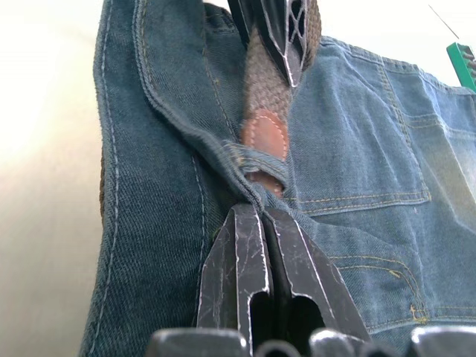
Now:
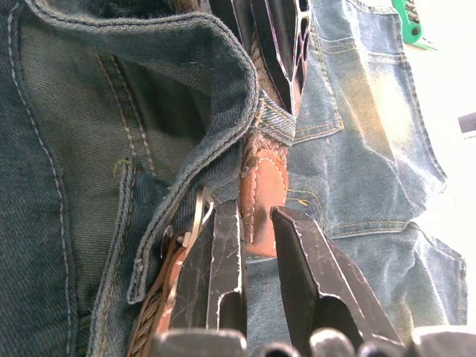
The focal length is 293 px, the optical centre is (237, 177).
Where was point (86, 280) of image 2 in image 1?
hidden
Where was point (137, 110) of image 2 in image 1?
hidden
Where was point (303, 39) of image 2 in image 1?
moved
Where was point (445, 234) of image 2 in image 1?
out of view
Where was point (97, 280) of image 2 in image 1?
hidden
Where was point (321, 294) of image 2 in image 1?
on the gripper
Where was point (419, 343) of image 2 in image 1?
on the gripper
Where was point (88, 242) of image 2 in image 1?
hidden
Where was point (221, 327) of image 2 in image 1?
on the gripper
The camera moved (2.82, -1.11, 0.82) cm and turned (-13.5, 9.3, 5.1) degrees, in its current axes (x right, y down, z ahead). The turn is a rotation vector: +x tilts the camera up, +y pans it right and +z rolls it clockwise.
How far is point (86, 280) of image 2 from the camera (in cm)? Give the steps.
Same point in image 1: hidden, so can't triangulate
Depth ≈ 12.2 cm
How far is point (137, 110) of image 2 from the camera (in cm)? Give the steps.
Same point in image 1: hidden, so can't triangulate
Depth ≈ 15.0 cm
